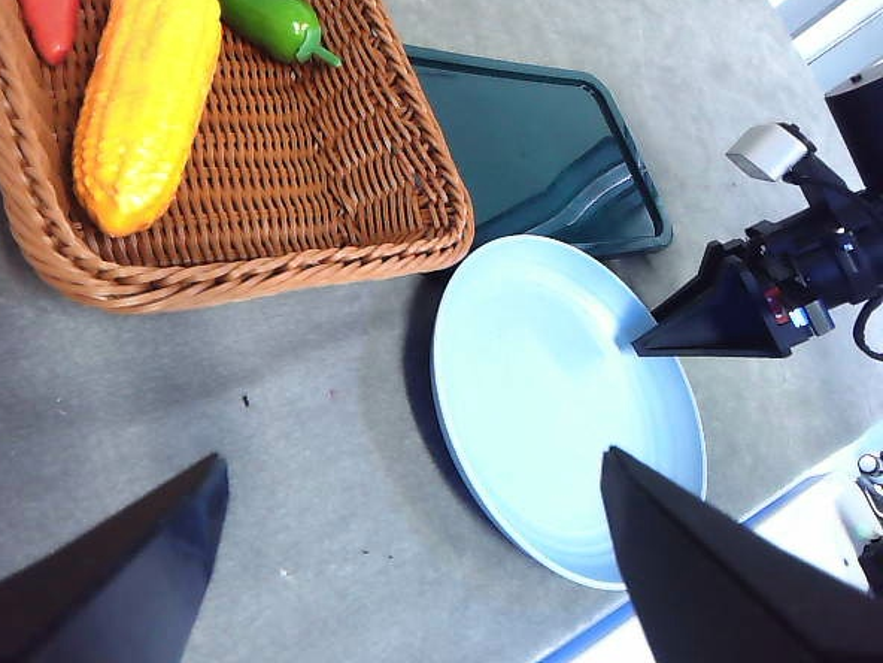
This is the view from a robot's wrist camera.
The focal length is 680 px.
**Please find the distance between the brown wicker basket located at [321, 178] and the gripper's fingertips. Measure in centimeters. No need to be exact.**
26 centimeters

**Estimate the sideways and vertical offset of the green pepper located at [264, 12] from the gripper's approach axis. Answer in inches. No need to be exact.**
3 inches left, 4 inches up

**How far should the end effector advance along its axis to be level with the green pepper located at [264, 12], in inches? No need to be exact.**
10 inches

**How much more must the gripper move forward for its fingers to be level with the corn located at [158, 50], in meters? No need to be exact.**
0.19 meters

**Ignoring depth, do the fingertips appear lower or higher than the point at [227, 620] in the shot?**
higher

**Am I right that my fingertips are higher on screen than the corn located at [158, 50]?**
no

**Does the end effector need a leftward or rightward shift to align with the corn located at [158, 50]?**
left

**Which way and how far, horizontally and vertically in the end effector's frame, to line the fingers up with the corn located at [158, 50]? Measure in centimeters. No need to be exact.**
10 centimeters left, 7 centimeters up

